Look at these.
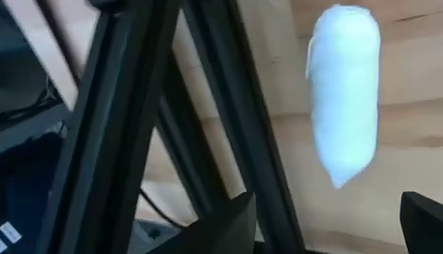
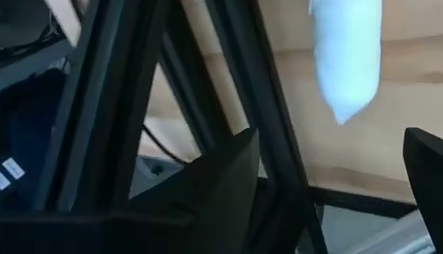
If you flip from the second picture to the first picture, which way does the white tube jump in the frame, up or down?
Down.
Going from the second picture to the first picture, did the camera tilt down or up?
Up.
